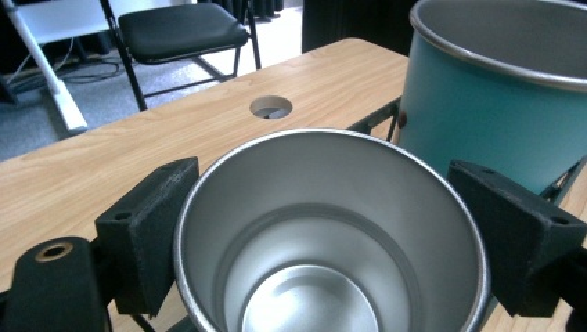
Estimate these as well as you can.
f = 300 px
What's the depth to the surface at (151, 72)?

Around 163 centimetres.

What's the z-distance of the surface at (147, 240) from the camera?

Maybe 7 centimetres.

Along the optical axis, what's the offset from the surface at (46, 67) to the surface at (177, 71)?

The surface at (177, 71) is 30 centimetres farther back.

the surface at (427, 155) further than 20 centimetres from cam

No.

whats closer to the camera the surface at (406, 201) or the surface at (29, 244)

Closer: the surface at (406, 201)

